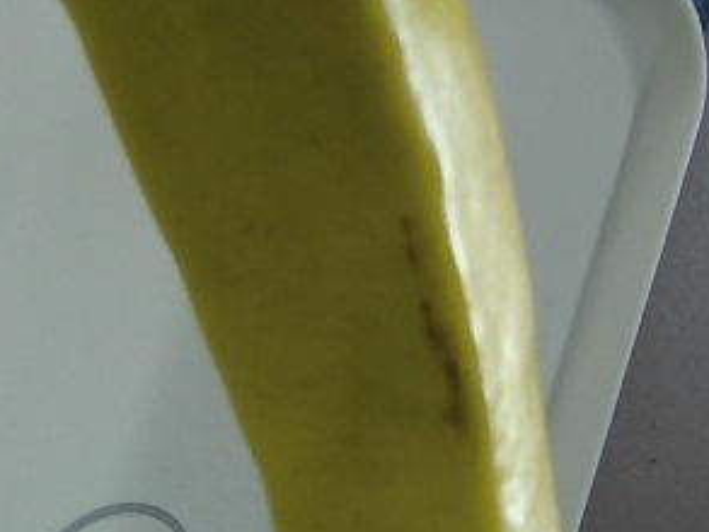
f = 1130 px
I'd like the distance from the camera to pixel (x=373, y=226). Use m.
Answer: 0.113 metres.
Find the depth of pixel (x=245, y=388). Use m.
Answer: 0.126 metres.
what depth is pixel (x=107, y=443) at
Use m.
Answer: 0.234 metres.
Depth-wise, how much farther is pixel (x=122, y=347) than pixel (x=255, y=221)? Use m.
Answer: 0.116 metres.
